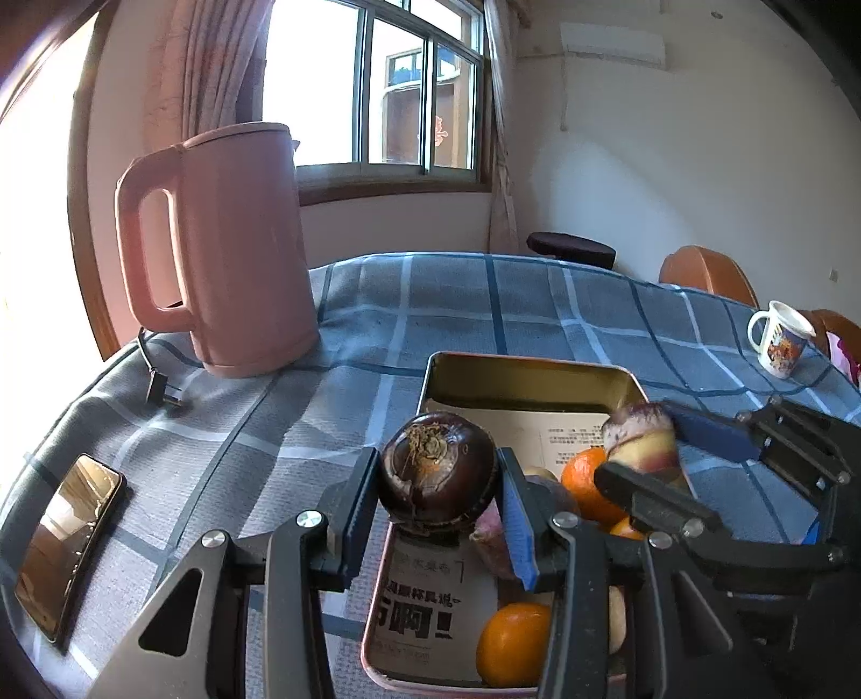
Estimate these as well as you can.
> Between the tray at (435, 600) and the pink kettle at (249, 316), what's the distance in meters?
0.260 m
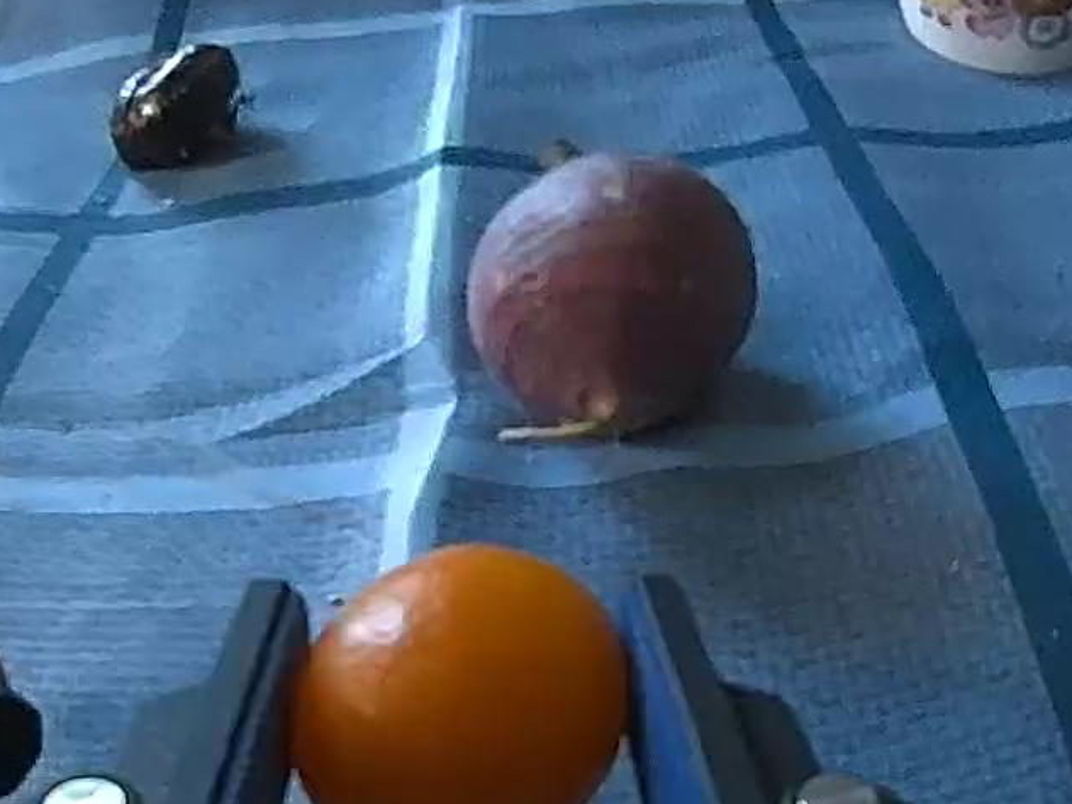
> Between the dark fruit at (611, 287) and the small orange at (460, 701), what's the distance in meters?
0.080 m
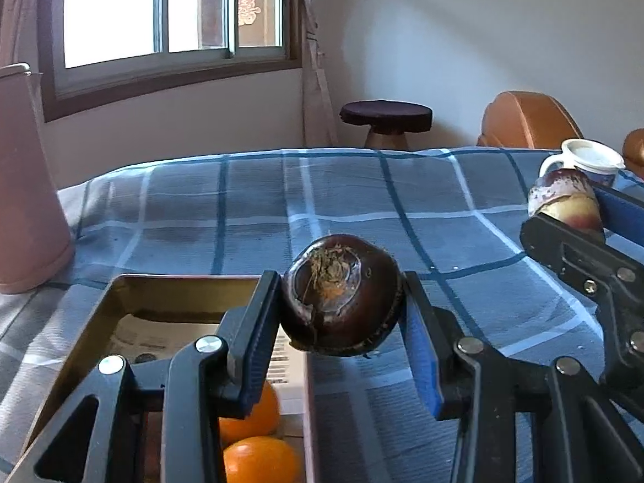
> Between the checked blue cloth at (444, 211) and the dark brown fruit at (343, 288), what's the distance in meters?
0.334 m
